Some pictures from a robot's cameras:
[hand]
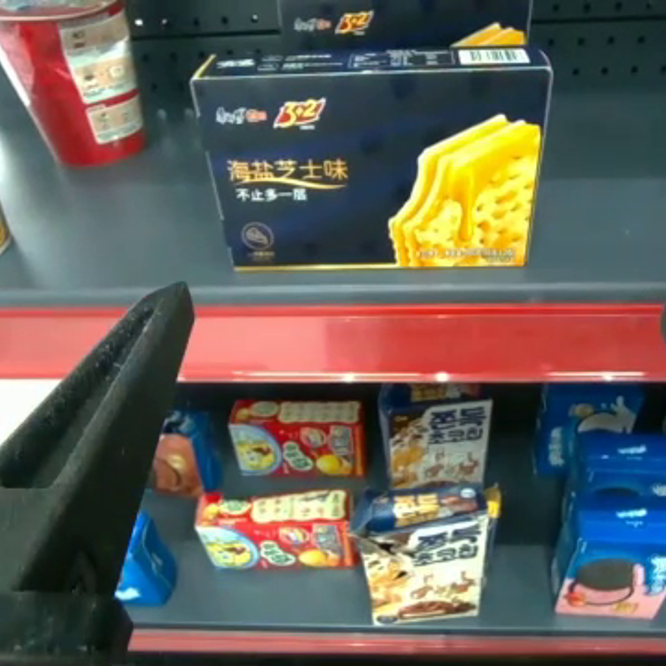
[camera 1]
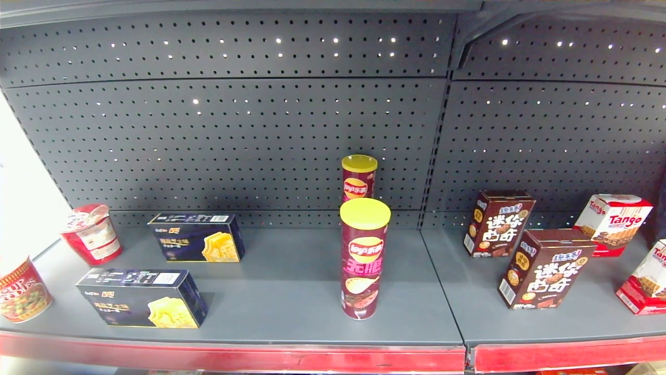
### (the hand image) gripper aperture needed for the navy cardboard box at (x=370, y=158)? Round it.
approximately 11 cm

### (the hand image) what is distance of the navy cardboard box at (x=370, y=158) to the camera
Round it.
approximately 29 cm

